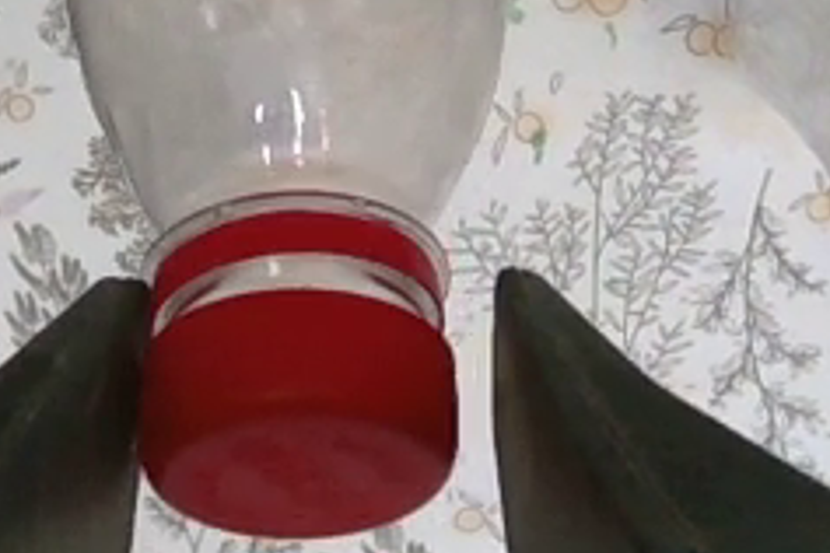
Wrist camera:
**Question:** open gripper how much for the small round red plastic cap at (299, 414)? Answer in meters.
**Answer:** 0.030 meters

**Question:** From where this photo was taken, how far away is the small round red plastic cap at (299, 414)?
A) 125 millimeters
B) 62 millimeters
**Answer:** A

